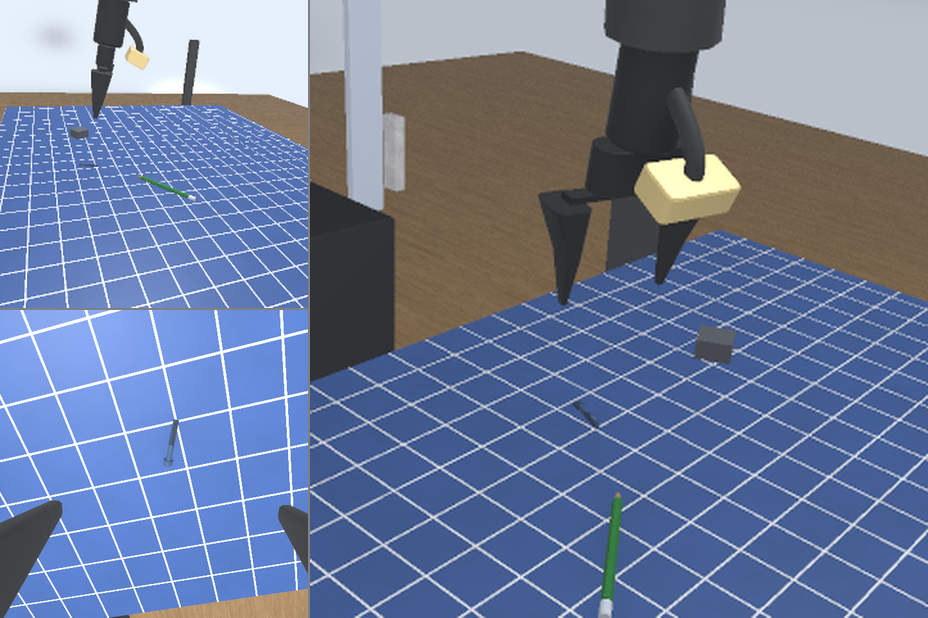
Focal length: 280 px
Q: What's the camera depth reading for the bolt at (171, 444) in centimeters?
A: 22.2 centimetres
Q: What distance is the surface at (55, 425) from the camera at in centimeters?
A: 22.8 centimetres
Q: What is the distance between the camera and the surface at (246, 617) in centimeters?
A: 157.7 centimetres
Q: What's the camera's distance to the surface at (201, 376) in centimeters?
A: 20.4 centimetres
Q: how far away is the surface at (39, 320) from the camera in this shot
(Unit: centimeters)
A: 19.6 centimetres
Q: Find the distance between the bolt at (171, 444) and the surface at (246, 617). (Unit: centimeters)
A: 170.3 centimetres
Q: Is the surface at (169, 525) in front of the surface at (29, 417), as seen from the camera? Return a boolean.
A: false
